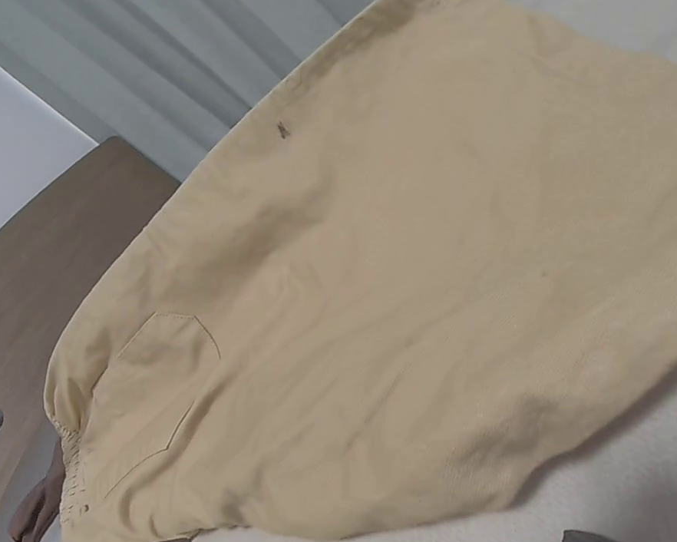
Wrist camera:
Prompt: nearer the camera? the point at 546,166 or the point at 389,57
Response: The point at 546,166

Prompt: Kindly provide the distance between the point at 633,45 and the point at 97,506. A rough figure will do.
Response: 0.44 m

Prompt: What distance separates the point at 97,506 from the camera? A rough figure will do.
Response: 0.22 m

Prompt: Where along the depth axis is the point at 633,45, counting from the camera? A rough figure will do.
Response: 0.18 m

Prompt: Would you say the point at 40,208 lies more than 0.7 m from where the camera is?
Response: Yes

Prompt: Compute the norm of the vector from the point at 546,166 to the point at 348,48. A rough figure will do.
Response: 0.14 m

Prompt: How far off is the point at 173,4 from whoever took this picture? A rough figure will do.
Response: 1.02 m

